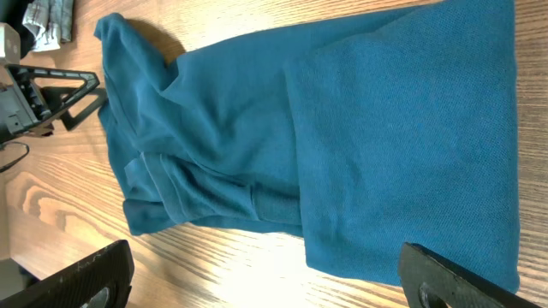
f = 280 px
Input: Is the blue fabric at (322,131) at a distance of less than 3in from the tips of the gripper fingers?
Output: No.
